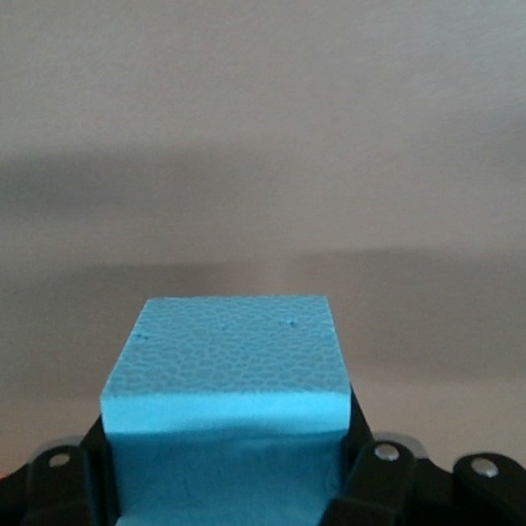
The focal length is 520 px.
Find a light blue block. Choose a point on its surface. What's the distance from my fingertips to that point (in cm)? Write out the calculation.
Where the fingertips would meet: pixel (236, 400), depth ~ 16.4 cm
Light blue block: pixel (228, 396), depth ~ 11.7 cm
Forward = object depth - fingertip depth = 11.7 - 16.4 = -4.7 cm
Right of the fingertips ~ 0.1 cm
Down from the fingertips ~ -1.8 cm
Total distance = sqrt(forward**2 + right**2 + down**2) = sqrt((-4.7)**2 + 0.1**2 + (-1.8)**2) = 5.0 cm
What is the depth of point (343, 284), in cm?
26.2
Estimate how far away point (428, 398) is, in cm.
27.2
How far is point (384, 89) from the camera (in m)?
0.240
